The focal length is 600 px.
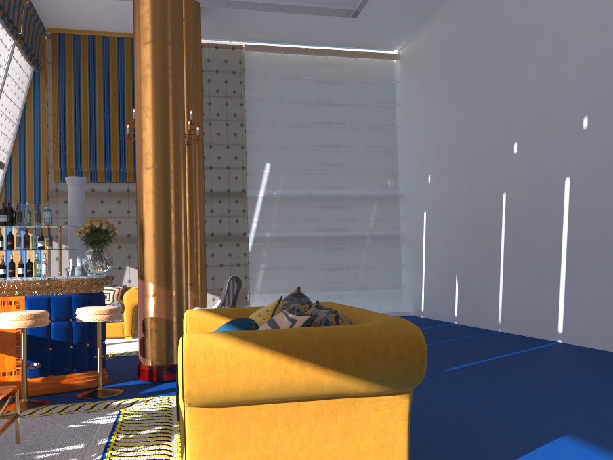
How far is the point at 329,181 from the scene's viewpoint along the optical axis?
42.0 feet

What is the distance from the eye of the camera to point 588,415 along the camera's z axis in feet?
13.4

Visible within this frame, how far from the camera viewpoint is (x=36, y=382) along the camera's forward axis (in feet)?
17.9

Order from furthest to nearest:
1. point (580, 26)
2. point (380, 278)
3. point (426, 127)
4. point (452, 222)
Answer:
point (380, 278)
point (426, 127)
point (452, 222)
point (580, 26)

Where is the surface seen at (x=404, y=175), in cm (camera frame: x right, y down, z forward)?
(215, -118, 1312)

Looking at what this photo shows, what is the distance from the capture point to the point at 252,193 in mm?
12437

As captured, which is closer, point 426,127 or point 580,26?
point 580,26

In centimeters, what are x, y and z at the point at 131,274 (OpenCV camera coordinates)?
(-345, 87, 1196)

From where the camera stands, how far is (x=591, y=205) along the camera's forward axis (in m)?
7.23

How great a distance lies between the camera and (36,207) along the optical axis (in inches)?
263

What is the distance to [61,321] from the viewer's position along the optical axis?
5.61 metres

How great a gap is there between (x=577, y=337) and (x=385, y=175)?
20.9ft

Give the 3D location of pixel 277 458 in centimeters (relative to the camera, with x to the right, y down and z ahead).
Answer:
(-12, 93, 243)

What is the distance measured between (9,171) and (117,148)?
2011mm

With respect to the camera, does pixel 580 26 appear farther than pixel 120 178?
No

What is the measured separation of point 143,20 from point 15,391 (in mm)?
3885

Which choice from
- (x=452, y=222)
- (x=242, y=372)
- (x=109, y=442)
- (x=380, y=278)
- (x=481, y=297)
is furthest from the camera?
(x=380, y=278)

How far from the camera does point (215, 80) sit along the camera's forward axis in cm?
1259

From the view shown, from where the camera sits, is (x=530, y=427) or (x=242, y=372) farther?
(x=530, y=427)

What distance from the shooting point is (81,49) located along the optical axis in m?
11.9

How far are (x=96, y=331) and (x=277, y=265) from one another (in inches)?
267

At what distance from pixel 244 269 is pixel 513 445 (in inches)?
367

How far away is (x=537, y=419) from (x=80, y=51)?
36.0 feet
